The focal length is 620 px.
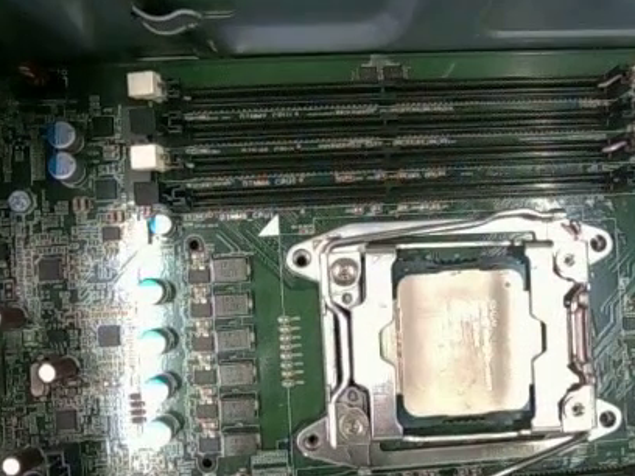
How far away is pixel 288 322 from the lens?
7.49 inches

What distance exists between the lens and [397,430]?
18.1 centimetres

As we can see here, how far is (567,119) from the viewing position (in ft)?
0.64

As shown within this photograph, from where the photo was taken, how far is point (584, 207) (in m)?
0.20

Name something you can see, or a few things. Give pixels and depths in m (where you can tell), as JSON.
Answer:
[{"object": "thin wire lever", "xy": [509, 470]}, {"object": "cpu", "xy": [464, 333], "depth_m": 0.184}]

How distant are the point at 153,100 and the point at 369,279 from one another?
8.2 cm

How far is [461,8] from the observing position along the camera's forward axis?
0.581ft

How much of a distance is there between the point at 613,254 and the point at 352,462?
0.353 ft

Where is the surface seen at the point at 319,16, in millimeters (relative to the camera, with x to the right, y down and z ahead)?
(1, -64, 185)

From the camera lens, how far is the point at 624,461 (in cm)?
18.8

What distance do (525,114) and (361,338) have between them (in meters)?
0.09

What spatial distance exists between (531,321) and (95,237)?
0.14 meters

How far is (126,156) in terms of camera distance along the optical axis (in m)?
0.19

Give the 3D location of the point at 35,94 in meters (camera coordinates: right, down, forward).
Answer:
(-0.086, -0.043, 0.196)

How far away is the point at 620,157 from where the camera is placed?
191mm
